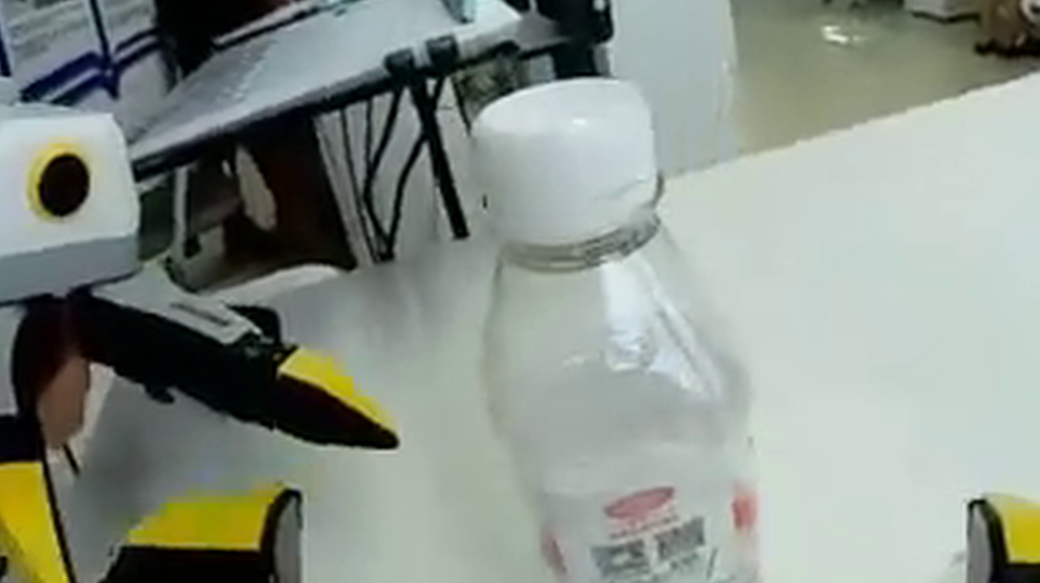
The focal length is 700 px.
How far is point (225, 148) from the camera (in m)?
0.342
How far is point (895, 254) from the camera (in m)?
0.379
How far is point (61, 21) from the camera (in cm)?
209.9
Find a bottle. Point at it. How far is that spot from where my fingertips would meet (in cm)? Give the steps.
Where the fingertips would meet: pixel (685, 481), depth ≈ 12.8 cm
Bottle: pixel (618, 391), depth ≈ 12.3 cm
Ahead = object depth − fingertip depth = 12.3 − 12.8 = -0.5 cm
Right of the fingertips ≈ -1.3 cm
Down from the fingertips ≈ -2.0 cm
Distance = √(ahead² + right² + down²) = √((-0.5)² + (-1.3)² + (-2.0)²) = 2.4 cm
